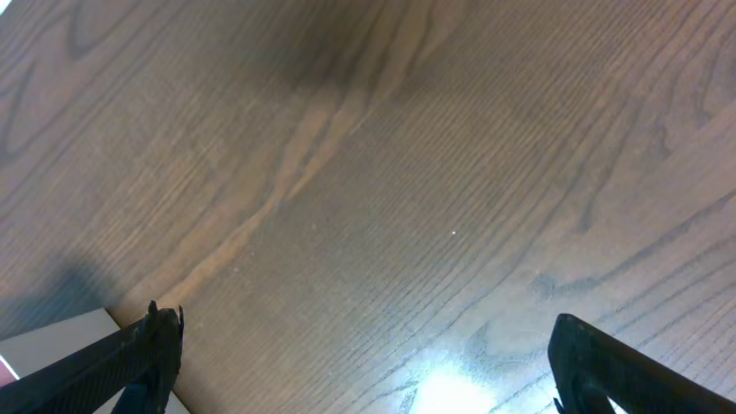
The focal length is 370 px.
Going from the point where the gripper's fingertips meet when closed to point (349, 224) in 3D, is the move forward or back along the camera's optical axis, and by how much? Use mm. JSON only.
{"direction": "forward", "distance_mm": 213}

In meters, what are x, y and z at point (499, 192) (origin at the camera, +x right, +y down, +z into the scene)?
(0.104, -0.010, 0.287)

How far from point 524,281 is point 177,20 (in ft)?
1.22

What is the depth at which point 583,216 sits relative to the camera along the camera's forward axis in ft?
0.91

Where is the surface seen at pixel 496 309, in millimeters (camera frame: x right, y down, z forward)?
(102, 81, 287)

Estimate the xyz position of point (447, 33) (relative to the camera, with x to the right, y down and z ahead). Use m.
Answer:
(0.066, -0.135, 0.293)

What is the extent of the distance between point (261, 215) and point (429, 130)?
15.8 centimetres

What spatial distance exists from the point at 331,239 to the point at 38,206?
0.982ft

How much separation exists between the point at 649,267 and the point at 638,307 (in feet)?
0.10

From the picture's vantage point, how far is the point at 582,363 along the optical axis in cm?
8.2

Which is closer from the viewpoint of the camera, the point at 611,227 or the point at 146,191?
the point at 611,227

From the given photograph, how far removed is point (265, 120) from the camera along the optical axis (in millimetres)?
320

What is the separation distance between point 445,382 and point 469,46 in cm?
26.5

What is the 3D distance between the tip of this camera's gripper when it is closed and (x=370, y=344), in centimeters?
22.4

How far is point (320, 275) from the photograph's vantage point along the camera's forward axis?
1.024ft

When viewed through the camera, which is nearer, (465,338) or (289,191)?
(465,338)

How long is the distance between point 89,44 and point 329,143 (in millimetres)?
259

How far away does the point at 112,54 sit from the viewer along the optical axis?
1.144ft

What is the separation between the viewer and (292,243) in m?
0.32

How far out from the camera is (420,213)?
11.70 inches

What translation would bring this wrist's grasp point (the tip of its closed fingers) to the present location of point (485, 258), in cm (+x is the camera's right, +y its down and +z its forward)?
(9.4, 0.6, 19.4)

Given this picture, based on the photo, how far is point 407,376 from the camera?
0.30 meters

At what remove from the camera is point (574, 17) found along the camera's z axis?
277mm

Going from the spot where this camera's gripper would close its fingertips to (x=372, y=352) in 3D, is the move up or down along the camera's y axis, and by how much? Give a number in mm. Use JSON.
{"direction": "down", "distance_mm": 85}
